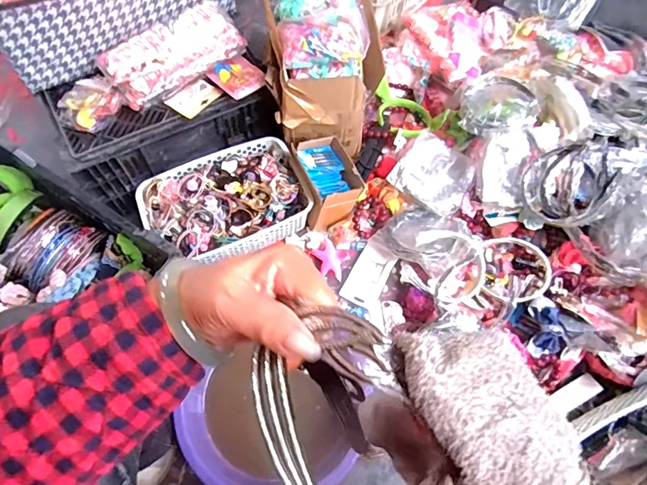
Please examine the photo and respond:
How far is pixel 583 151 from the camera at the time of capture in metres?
0.803

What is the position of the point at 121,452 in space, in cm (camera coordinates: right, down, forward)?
(-12.8, 13.3, 28.0)

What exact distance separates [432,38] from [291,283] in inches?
36.84

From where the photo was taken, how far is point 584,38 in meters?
1.061

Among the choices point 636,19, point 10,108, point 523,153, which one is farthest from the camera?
point 636,19

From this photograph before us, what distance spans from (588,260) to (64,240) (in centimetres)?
92.4

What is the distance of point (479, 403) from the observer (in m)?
0.221

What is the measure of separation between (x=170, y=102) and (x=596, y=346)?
857 millimetres

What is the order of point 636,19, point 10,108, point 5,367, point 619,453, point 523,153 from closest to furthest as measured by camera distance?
point 5,367, point 619,453, point 523,153, point 10,108, point 636,19

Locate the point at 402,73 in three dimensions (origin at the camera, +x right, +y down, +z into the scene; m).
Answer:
(0.183, -0.391, 1.019)

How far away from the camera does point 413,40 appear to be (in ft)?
3.314

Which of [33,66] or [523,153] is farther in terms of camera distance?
[523,153]

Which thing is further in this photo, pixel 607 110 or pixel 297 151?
pixel 607 110

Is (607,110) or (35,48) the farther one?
(607,110)

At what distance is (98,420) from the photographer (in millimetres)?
257

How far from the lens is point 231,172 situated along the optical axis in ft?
2.754

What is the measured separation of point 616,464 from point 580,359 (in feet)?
0.544

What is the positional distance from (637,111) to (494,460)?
925mm

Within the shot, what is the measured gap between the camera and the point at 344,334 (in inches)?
9.02

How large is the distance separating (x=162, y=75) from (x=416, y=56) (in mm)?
571

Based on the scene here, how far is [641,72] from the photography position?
1043 millimetres

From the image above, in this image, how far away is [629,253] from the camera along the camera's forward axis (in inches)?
30.29

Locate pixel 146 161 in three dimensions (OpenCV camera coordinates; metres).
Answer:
(-0.327, -0.151, 0.814)
